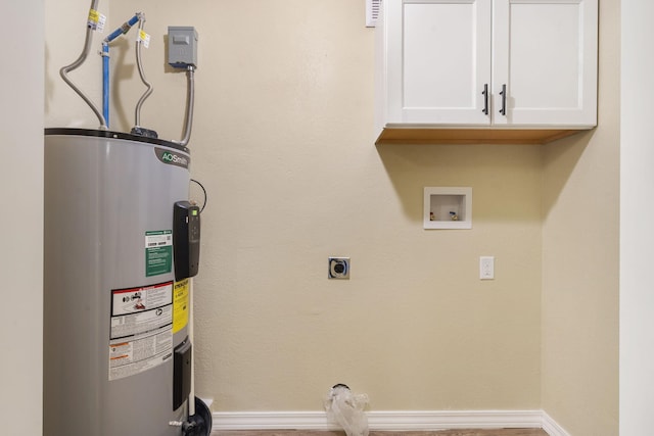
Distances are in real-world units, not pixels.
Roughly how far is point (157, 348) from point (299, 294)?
727mm

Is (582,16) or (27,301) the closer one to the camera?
(27,301)

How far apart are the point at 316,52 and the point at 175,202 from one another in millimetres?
1064

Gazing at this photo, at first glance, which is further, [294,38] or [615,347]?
[294,38]

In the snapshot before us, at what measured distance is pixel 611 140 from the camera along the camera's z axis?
1270mm

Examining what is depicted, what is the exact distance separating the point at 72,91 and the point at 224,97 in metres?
0.65

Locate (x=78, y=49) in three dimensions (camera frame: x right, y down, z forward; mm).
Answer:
(-1126, -763, 1448)

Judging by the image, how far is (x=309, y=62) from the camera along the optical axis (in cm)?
165

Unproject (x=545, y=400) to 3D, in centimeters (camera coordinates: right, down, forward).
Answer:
(113, 95, 166)

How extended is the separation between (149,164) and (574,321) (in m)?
1.88

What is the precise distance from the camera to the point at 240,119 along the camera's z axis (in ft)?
5.43

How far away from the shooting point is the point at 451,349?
5.50 ft

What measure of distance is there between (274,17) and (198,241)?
1.21 meters

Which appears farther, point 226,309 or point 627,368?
point 226,309

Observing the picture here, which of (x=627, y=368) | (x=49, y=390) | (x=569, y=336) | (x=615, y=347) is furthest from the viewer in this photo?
(x=569, y=336)

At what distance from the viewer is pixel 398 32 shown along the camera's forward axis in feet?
4.31

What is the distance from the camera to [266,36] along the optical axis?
165cm

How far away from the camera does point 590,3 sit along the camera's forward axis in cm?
132

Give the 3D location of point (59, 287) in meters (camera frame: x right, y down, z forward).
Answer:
(-0.83, 0.22, 1.00)

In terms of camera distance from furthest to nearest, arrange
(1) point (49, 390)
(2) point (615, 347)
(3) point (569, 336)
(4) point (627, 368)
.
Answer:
(3) point (569, 336)
(2) point (615, 347)
(1) point (49, 390)
(4) point (627, 368)

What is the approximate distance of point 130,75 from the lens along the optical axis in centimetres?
164

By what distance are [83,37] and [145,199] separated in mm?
1032

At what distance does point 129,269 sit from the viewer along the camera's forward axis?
102cm
